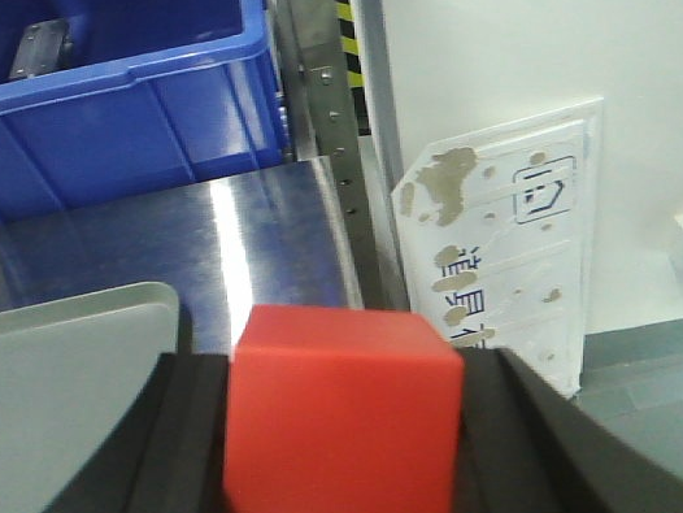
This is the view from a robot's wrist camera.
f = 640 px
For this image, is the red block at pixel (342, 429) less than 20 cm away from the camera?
Yep.

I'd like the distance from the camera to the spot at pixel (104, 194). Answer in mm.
617 mm.

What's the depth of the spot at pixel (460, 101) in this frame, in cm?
84.2 cm.

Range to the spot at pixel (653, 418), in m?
1.272 m.

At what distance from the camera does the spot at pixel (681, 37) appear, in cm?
83.2 cm.

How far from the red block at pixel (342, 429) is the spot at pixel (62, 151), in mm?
552 mm.

